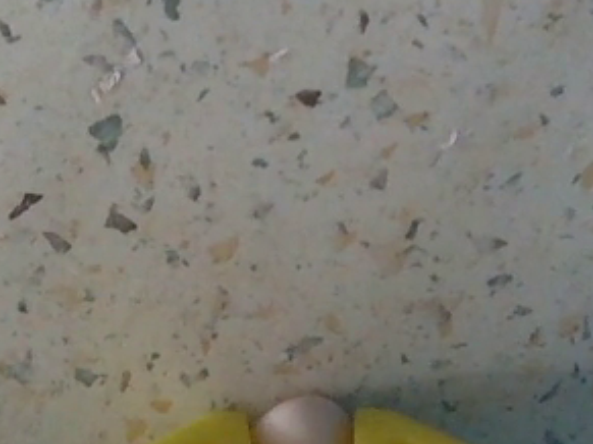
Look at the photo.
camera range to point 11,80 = 7.9 cm
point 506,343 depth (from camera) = 9.5 cm
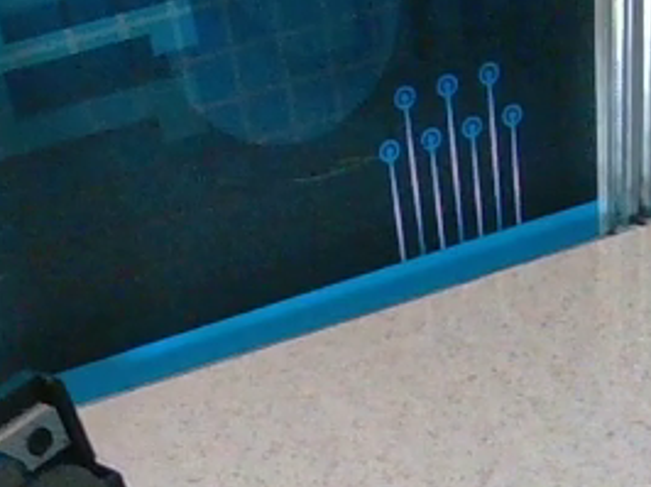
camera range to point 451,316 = 71.7 cm
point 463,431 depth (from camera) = 57.9 cm
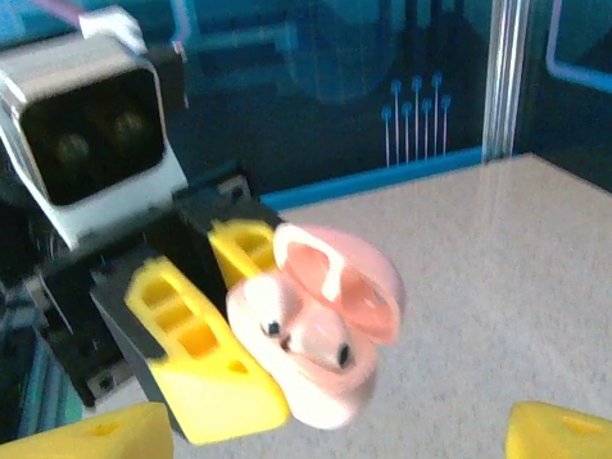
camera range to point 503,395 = 41.4 cm
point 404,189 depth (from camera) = 77.1 cm
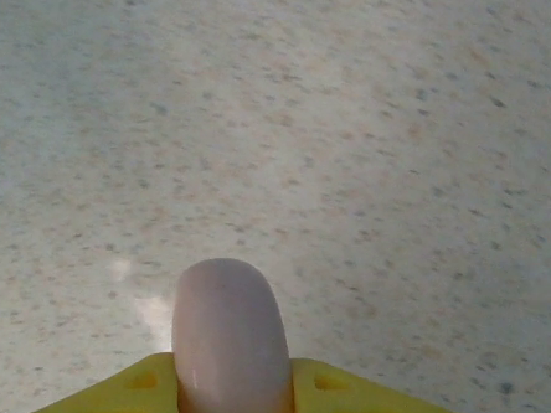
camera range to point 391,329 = 18.8 cm
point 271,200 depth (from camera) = 21.4 cm
